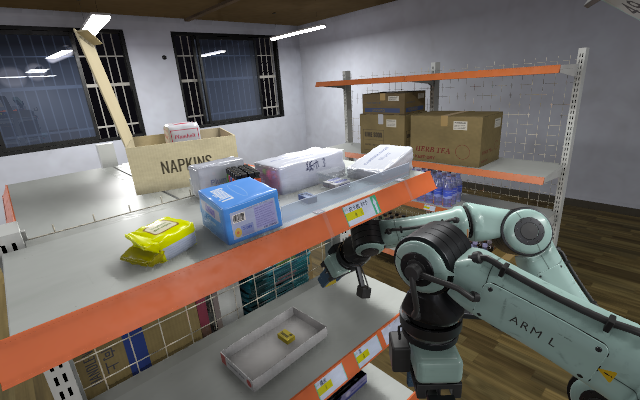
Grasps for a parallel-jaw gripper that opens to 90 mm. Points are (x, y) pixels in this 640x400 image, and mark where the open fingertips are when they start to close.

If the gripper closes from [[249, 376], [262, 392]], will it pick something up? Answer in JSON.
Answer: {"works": false, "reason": "off_balance"}

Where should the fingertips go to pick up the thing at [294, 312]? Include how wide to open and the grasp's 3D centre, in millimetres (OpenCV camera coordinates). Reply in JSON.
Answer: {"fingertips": [[277, 358], [291, 373]], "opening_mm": 50, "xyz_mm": [-71, 333, 699]}

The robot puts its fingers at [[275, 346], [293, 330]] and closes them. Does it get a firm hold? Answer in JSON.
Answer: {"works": true}

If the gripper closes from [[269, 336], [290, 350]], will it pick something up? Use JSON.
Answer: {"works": false, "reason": "slips"}

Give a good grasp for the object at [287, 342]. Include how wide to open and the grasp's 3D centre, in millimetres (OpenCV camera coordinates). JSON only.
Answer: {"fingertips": [[275, 344], [299, 336]], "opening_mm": 56, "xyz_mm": [-72, 311, 772]}

